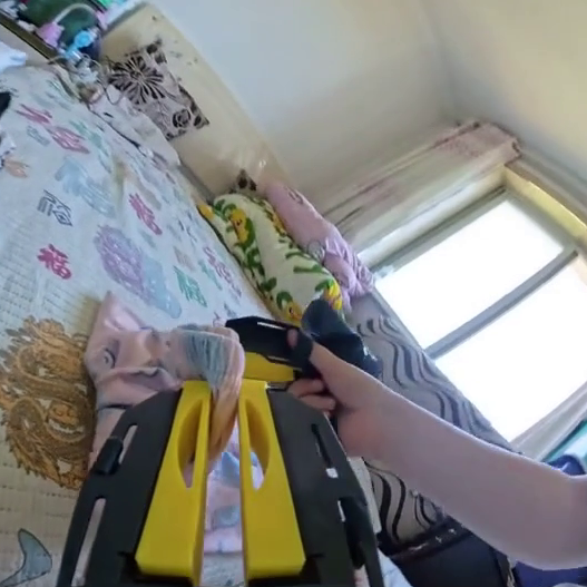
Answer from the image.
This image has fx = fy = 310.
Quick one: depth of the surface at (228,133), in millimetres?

2029 millimetres.

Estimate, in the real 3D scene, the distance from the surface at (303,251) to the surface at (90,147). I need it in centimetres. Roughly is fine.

114 centimetres.

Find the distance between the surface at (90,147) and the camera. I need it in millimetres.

653 millimetres.

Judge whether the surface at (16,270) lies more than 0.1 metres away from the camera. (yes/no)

Yes.

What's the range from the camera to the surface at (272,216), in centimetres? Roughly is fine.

175 centimetres.

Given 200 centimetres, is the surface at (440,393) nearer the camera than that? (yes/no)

Yes.

